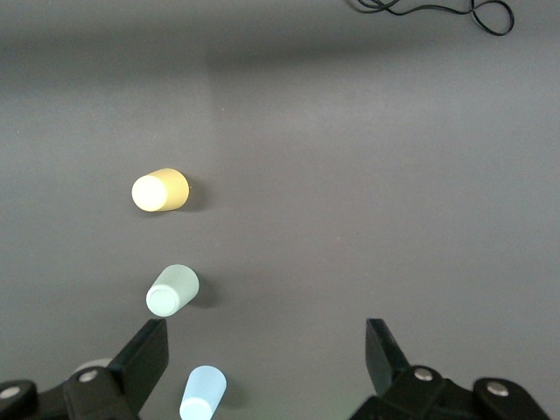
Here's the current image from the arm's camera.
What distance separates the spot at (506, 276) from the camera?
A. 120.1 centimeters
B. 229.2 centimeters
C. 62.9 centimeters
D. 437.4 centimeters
C. 62.9 centimeters
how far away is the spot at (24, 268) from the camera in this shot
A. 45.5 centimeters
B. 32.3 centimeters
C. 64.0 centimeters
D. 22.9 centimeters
C. 64.0 centimeters
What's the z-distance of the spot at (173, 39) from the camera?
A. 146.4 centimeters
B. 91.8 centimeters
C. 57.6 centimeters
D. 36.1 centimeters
C. 57.6 centimeters
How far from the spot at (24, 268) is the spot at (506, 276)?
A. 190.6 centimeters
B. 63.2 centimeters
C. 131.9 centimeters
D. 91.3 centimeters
D. 91.3 centimeters
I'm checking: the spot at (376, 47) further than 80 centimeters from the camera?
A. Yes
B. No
B. No
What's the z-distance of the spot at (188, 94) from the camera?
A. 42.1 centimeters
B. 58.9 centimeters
B. 58.9 centimeters
